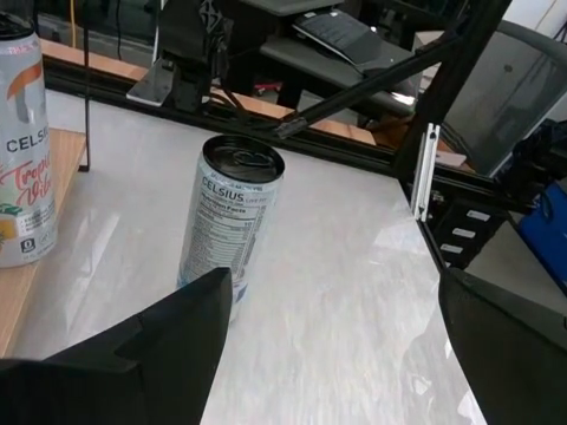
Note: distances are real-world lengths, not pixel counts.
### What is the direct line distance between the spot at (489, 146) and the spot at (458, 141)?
My estimate is 0.134 meters.

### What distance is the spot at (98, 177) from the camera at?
I'd estimate 0.426 meters.

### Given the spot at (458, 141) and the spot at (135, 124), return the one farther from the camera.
It would be the spot at (458, 141).

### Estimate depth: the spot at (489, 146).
0.999 meters, roughly.

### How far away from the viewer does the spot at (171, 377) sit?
The spot at (171, 377) sits about 0.068 meters away.

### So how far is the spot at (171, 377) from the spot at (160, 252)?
0.317 meters or so.

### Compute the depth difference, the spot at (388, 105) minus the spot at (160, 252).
0.387 meters behind.

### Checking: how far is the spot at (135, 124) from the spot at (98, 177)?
Straight line: 0.132 meters.

